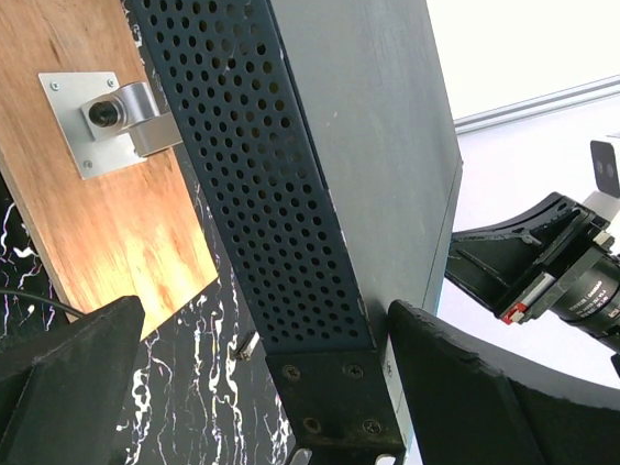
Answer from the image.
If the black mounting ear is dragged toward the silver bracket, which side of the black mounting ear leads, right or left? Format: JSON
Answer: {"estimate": "left"}
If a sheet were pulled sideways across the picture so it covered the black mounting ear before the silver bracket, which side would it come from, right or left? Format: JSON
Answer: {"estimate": "right"}
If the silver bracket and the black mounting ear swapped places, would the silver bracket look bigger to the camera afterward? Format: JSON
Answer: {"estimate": "yes"}
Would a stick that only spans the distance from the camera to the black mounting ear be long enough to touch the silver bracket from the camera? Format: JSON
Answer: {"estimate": "no"}
